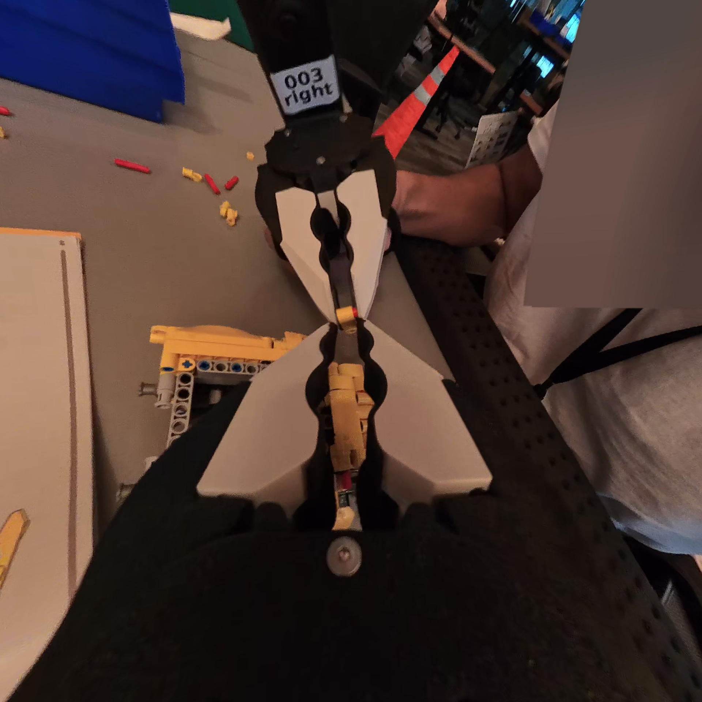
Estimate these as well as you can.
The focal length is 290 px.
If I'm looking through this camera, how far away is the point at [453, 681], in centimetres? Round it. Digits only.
4
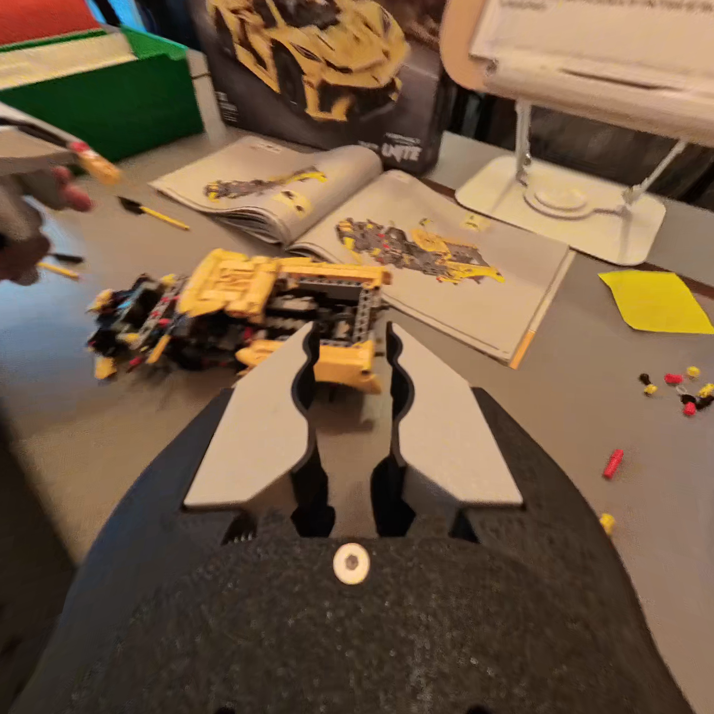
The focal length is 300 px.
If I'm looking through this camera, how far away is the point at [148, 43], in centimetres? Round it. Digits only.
49
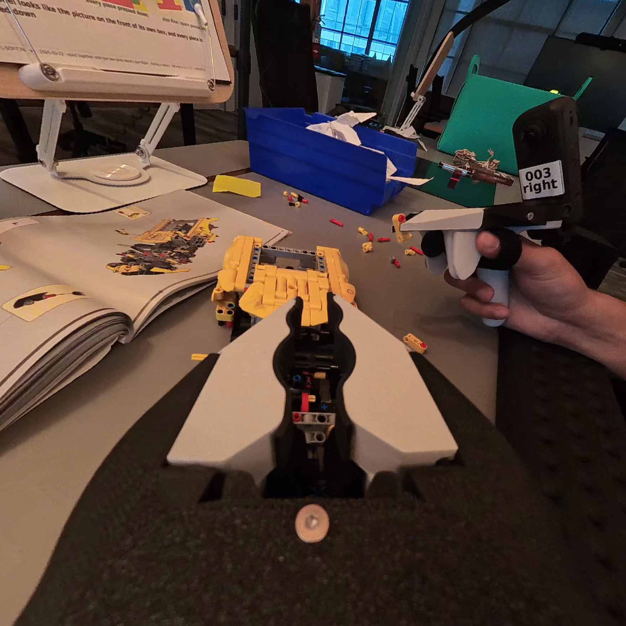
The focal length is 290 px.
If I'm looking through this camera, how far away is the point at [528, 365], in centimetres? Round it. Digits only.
26
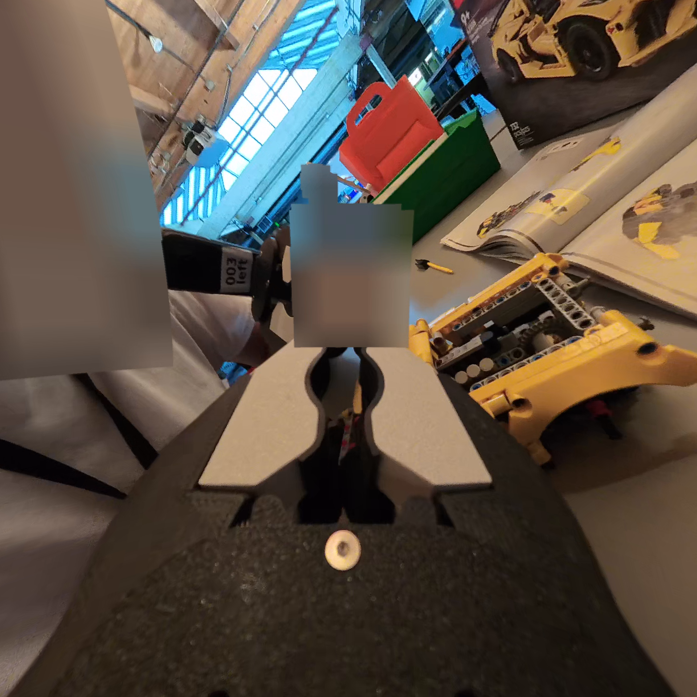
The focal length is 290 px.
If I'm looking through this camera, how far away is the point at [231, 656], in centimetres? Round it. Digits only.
4
